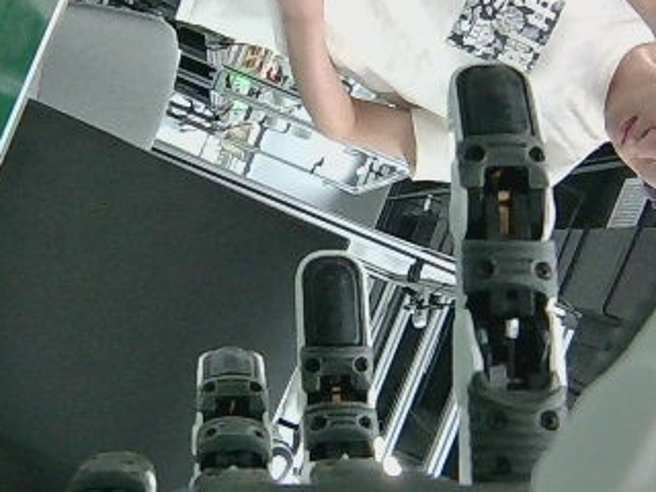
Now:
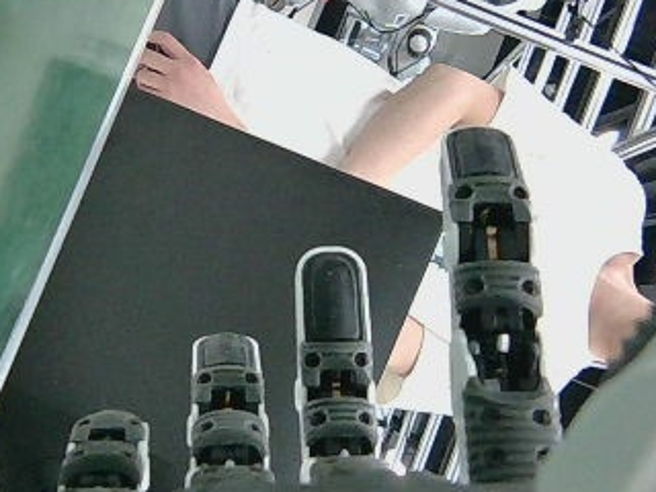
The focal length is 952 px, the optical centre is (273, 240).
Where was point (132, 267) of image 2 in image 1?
[44, 283]
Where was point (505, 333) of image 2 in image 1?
moved
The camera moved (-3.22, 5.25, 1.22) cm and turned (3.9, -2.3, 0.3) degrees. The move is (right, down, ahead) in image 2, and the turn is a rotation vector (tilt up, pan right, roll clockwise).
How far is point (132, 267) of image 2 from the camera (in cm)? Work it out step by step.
In image 1: (44, 283)
Lens distortion: small
With the camera's turn undone = (44, 283) rotated by (-3.9, 2.3, -0.3) degrees = (83, 349)
Disparity in y = 349 - 267 = 82 px
Pixels from centre = 349 - 240 = 109 px
Depth = (focal length * move down - pixels from centre * move ahead) / disparity = (952 * 5.25 - 109 * 1.22) / 82 = (4998 - 132.98) / 82 = 4865.02 / 82 = 59.3 cm
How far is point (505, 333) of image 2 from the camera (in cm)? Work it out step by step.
In image 1: it moved, so can't triangulate
Estimated depth ≈ 17.8 cm
